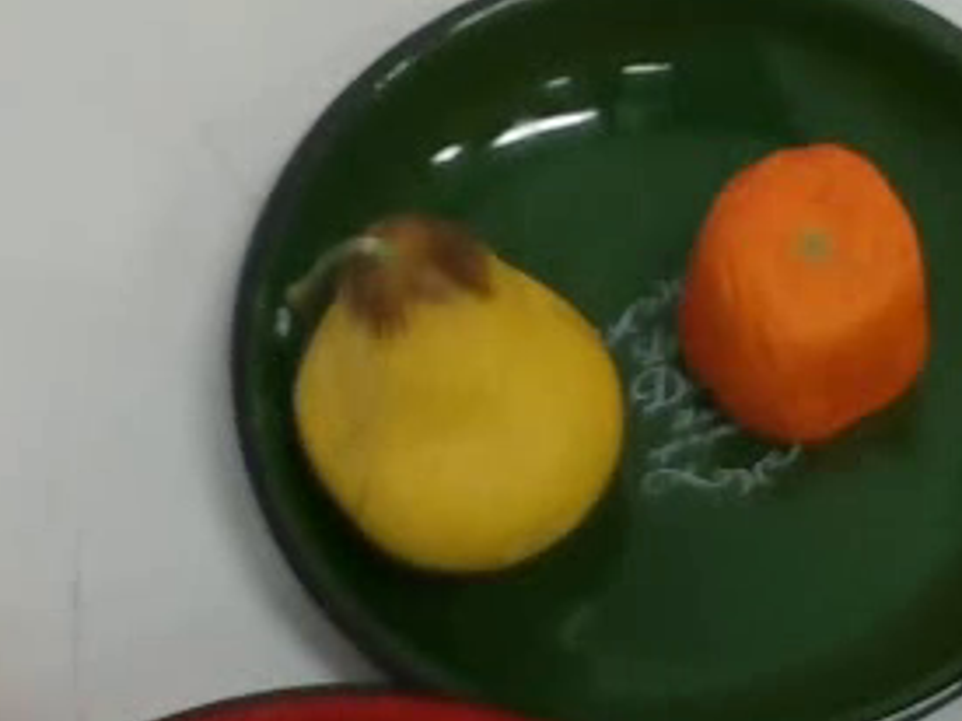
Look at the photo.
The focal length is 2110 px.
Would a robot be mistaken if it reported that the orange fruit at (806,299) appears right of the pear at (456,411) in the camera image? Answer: no
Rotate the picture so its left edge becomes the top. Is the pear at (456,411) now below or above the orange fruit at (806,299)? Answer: above
